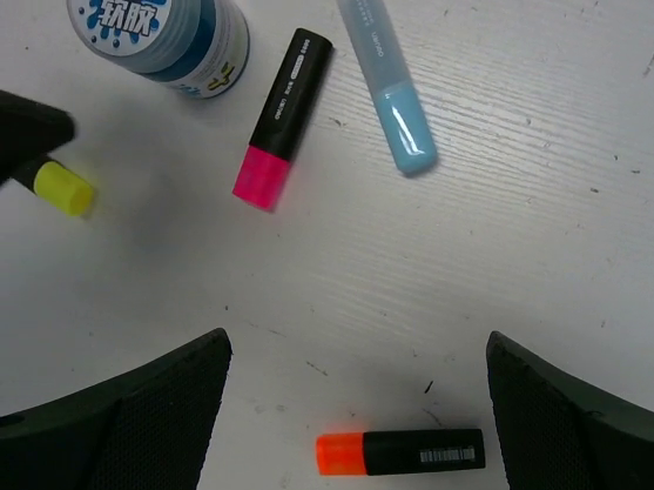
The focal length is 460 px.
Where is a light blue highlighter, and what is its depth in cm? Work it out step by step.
Location: (400, 112)
Edges: (369, 90), (409, 75)
Span in pixels = sqrt((409 - 369)**2 + (90 - 75)**2) = 43 px
Actual span ~ 2.3 cm
Distance = focal length * actual span / span in pixels = 460 * 2.3 / 43 = 24.6 cm
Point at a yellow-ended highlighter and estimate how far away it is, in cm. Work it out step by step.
Location: (42, 175)
Edges: (45, 199), (66, 168)
Span in pixels = sqrt((66 - 45)**2 + (199 - 168)**2) = 37 px
Actual span ~ 2.6 cm
Distance = focal length * actual span / span in pixels = 460 * 2.6 / 37 = 32.3 cm
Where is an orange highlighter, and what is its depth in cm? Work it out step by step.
Location: (377, 452)
Edges: (316, 455), (484, 449)
Span in pixels = sqrt((484 - 316)**2 + (455 - 449)**2) = 168 px
Actual span ~ 10.4 cm
Distance = focal length * actual span / span in pixels = 460 * 10.4 / 168 = 28.5 cm
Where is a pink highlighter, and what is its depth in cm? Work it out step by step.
Location: (288, 108)
Edges: (251, 204), (315, 35)
Span in pixels = sqrt((315 - 251)**2 + (204 - 35)**2) = 181 px
Actual span ~ 10.4 cm
Distance = focal length * actual span / span in pixels = 460 * 10.4 / 181 = 26.4 cm
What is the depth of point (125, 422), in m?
0.09
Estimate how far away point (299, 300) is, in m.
0.29
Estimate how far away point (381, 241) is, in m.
0.28
